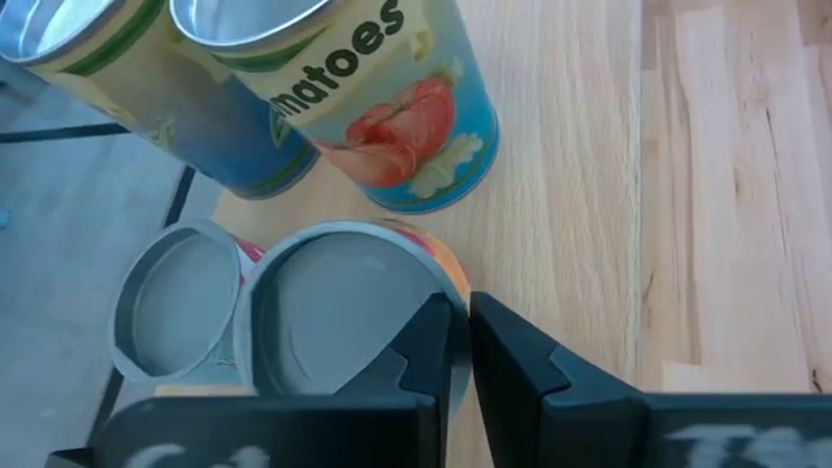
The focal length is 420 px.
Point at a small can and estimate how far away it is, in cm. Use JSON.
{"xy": [172, 333], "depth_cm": 15.9}
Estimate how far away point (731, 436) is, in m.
0.036
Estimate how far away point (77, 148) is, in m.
2.134
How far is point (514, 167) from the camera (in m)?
0.164
